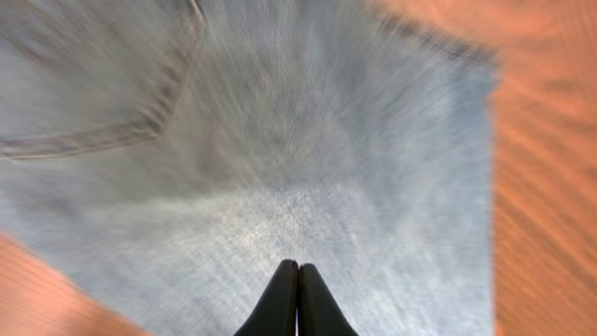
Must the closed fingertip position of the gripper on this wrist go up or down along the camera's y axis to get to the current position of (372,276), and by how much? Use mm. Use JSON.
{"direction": "down", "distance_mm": 45}

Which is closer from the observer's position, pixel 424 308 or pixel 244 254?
pixel 244 254

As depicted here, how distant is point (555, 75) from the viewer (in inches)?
6.58

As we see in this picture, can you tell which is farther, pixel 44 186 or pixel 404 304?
pixel 404 304

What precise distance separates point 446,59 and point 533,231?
147 mm

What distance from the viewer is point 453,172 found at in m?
0.188

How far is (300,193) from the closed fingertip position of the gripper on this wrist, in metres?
0.093

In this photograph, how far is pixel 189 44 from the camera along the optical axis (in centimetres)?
14.7

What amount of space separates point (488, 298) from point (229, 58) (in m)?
0.261

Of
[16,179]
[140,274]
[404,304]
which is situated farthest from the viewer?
[404,304]

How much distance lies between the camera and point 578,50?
16.3cm

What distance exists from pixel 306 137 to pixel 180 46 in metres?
0.079

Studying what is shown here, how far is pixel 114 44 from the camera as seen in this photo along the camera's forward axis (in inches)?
5.67

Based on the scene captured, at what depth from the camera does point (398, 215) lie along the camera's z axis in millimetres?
199

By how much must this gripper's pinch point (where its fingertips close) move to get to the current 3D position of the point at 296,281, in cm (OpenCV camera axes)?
(0.0, -0.1, -0.8)

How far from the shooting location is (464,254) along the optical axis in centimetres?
21.8

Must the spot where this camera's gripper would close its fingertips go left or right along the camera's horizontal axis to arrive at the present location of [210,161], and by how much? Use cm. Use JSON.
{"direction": "left", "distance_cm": 5.0}

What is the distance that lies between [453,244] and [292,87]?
15.8 cm

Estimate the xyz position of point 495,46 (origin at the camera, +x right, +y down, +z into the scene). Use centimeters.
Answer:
(10.3, -6.5, 15.8)

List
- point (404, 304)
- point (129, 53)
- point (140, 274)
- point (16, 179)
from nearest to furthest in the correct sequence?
point (129, 53) → point (16, 179) → point (140, 274) → point (404, 304)

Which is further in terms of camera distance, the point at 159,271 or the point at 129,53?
the point at 159,271

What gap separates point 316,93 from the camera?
0.530ft

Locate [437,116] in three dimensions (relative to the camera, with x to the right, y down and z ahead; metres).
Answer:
(0.079, -0.030, 0.172)

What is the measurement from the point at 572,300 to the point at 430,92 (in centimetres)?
23.0

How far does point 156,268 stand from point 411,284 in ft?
0.601

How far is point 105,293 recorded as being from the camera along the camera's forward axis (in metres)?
0.208

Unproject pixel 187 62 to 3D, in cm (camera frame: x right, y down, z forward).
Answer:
(-5.6, -5.3, 15.0)
